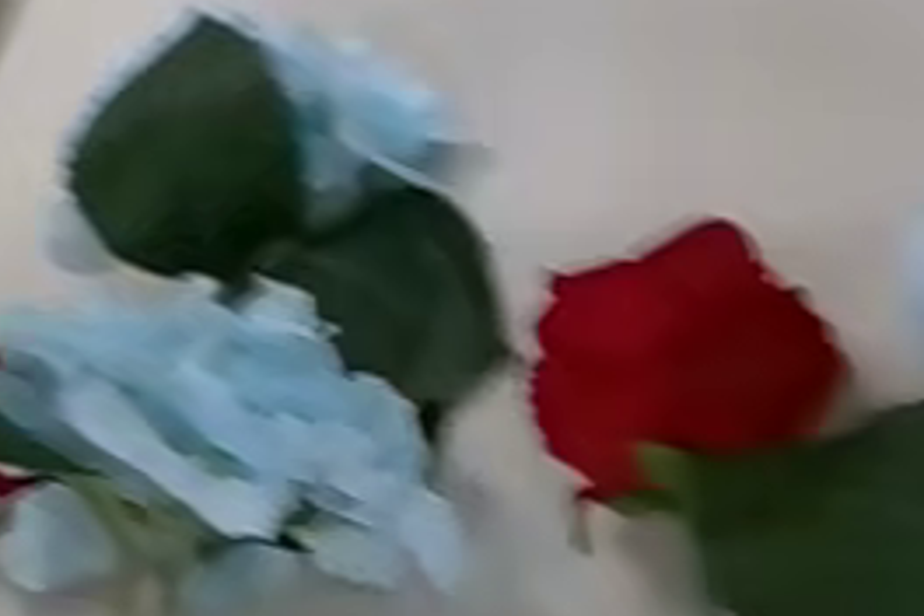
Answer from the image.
Width-wise, the red flower at [705, 337] comes in at 2 in.
The length of the red flower at [705, 337] is about 3 in.
The distance from the red flower at [705, 337] to the blue flower at [260, 425] is 5 in.
The distance from the camera to the red flower at [705, 337] is 13 in.
